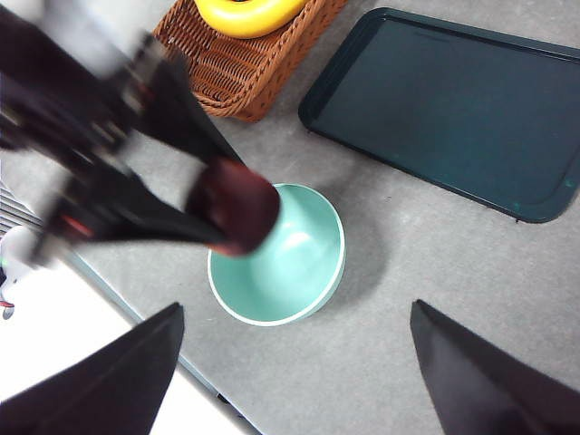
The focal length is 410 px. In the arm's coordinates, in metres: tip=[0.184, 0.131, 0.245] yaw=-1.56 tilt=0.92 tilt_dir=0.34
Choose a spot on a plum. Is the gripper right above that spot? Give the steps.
Plum: pixel (236, 207)
Spot straight below the gripper: (410, 387)
Offset right in the picture ≈ -0.067 m
Offset up in the picture ≈ 0.085 m
Picture right, in the arm's axes = (cos(yaw), sin(yaw)) = (cos(-1.56), sin(-1.56)) = (0.011, -1.000)
Picture up, in the arm's axes = (-sin(yaw), cos(yaw)) = (1.000, 0.011)
Move = offset right · picture right + offset up · picture up = -0.067 · (0.011, -1.000) + 0.085 · (1.000, 0.011) = (0.084, 0.068) m
Goal = tip + move = (0.184, 0.131) + (0.084, 0.068) = (0.268, 0.199) m
Distance to move = √(0.084² + 0.068²) = 0.108 m
Lined up (within 0.02 m)? 0.108 ≥ 0.02, so no
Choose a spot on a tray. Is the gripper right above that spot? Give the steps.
Tray: pixel (445, 103)
Spot straight below the gripper: (410, 387)
Offset right in the picture ≈ 0.063 m
Offset up in the picture ≈ 0.245 m
Picture right, in the arm's axes = (cos(yaw), sin(yaw)) = (cos(-1.56), sin(-1.56)) = (0.011, -1.000)
Picture up, in the arm's axes = (-sin(yaw), cos(yaw)) = (1.000, 0.011)
Move = offset right · picture right + offset up · picture up = 0.063 · (0.011, -1.000) + 0.245 · (1.000, 0.011) = (0.246, -0.060) m
Goal = tip + move = (0.184, 0.131) + (0.246, -0.060) = (0.430, 0.071) m
Distance to move = √(0.246² + (-0.060)²) = 0.253 m
Lined up (within 0.02 m)? 0.253 ≥ 0.02, so no
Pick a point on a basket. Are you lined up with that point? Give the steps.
Basket: pixel (244, 63)
Spot straight below the gripper: (410, 387)
Offset right in the picture ≈ -0.152 m
Offset up in the picture ≈ 0.367 m
Picture right, in the arm's axes = (cos(yaw), sin(yaw)) = (cos(-1.56), sin(-1.56)) = (0.011, -1.000)
Picture up, in the arm's axes = (-sin(yaw), cos(yaw)) = (1.000, 0.011)
Move = offset right · picture right + offset up · picture up = -0.152 · (0.011, -1.000) + 0.367 · (1.000, 0.011) = (0.365, 0.156) m
Goal = tip + move = (0.184, 0.131) + (0.365, 0.156) = (0.549, 0.287) m
Distance to move = √(0.365² + 0.156²) = 0.397 m
Lined up (within 0.02 m)? 0.397 ≥ 0.02, so no
